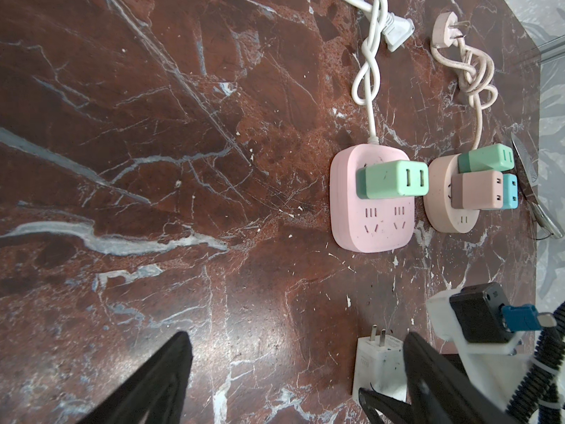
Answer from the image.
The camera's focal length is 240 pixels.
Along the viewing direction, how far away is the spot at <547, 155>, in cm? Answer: 55.3
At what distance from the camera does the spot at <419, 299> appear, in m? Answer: 0.304
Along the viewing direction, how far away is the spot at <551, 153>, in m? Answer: 0.546
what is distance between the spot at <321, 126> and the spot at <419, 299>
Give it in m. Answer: 0.246
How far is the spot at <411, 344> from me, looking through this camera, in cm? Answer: 8.5
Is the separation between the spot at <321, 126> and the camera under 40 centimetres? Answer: yes
